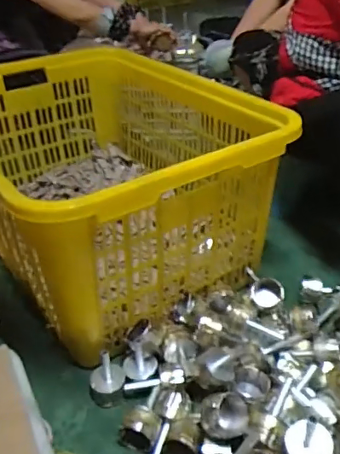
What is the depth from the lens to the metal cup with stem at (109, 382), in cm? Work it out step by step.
Edges: (108, 352), (98, 405)
True span across the line of sight ≈ 9.7 cm
Span in the image = √((108 - 98)² + (405 - 352)²) = 54 px
Focal length ≈ 490 px
Distance = focal length · true span / span in the image = 490 · 9.7 / 54 = 88.0 cm
